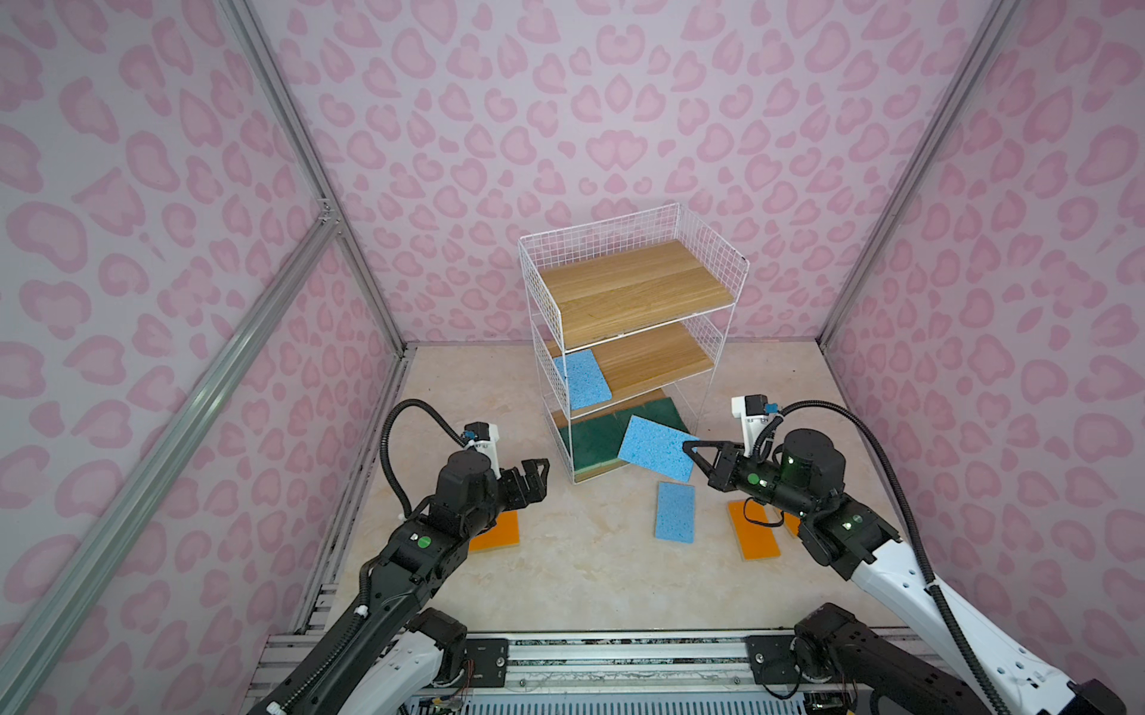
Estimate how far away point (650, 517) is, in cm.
91.4
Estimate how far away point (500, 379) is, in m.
1.160
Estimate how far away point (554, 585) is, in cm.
83.5
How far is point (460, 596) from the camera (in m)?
0.822
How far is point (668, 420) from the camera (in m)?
1.014
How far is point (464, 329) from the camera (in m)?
1.230
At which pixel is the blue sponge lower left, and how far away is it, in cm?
(587, 383), 80.4 cm
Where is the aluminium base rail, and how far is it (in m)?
(719, 662), 0.760 m
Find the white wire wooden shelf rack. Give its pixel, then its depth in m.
(623, 310), 0.700 m
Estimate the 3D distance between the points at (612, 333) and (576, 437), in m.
0.389
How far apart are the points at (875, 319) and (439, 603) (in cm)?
113.5
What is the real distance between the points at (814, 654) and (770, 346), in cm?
77.8
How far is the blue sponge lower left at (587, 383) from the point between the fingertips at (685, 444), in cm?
20.4
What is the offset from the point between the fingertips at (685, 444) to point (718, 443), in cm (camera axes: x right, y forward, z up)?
3.9, -5.2, 0.8
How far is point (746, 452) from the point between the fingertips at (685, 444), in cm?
10.9
